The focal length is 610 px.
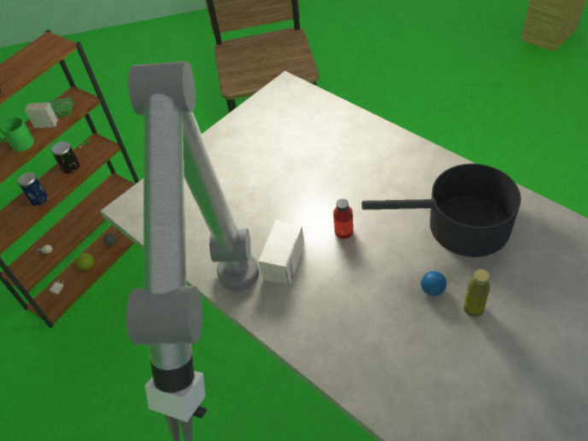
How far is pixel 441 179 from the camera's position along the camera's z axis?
58.93 inches

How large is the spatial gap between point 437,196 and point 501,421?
0.554 meters

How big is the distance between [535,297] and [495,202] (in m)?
0.274

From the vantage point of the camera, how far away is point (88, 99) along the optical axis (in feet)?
7.479

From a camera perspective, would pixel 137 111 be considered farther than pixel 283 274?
No

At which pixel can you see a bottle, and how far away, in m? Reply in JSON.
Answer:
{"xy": [477, 293], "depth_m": 1.291}

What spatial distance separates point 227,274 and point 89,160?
1.224m

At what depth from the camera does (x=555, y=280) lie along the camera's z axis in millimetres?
1398

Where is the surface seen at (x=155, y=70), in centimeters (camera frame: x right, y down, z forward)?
(-20.3, -21.9, 89.1)

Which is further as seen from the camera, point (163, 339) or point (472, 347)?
point (472, 347)

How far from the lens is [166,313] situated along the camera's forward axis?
2.569 ft

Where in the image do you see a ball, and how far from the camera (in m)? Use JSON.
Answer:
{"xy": [434, 283], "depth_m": 1.364}

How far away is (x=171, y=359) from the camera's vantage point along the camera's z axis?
0.822m

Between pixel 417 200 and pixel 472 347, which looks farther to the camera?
pixel 417 200

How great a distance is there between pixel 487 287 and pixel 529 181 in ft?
5.474

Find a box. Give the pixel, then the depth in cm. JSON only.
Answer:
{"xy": [282, 252], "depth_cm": 142.6}

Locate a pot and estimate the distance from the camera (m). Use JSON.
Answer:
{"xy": [468, 206], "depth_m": 1.553}

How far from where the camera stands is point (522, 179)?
279.5 centimetres

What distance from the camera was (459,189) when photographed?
155.8cm

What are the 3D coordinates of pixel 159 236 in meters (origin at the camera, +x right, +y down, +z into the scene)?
(-0.180, 0.021, 0.824)

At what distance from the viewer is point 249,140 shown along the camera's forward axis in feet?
5.883
